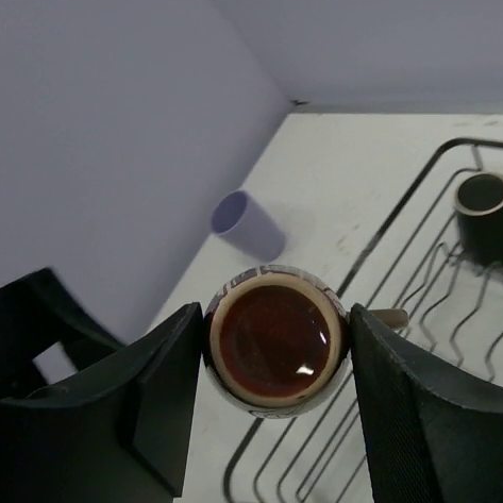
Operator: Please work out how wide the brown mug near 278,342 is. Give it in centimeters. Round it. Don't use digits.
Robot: four centimetres
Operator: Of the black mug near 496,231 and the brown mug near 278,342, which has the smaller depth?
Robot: the brown mug
